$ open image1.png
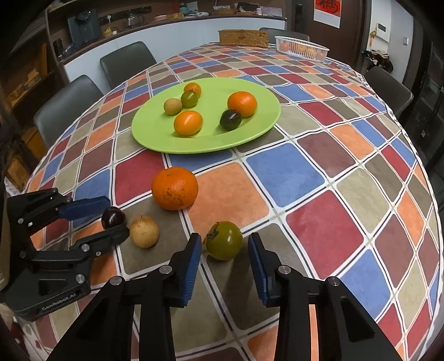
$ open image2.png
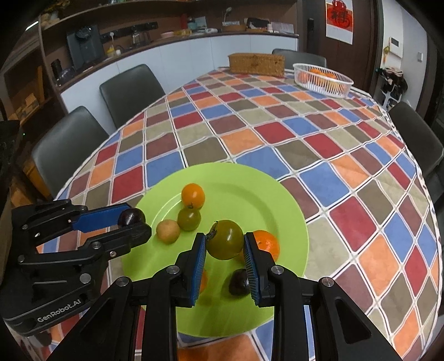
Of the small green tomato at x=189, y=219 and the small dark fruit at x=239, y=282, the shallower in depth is the small dark fruit.
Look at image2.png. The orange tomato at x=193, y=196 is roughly 0.031 m across.
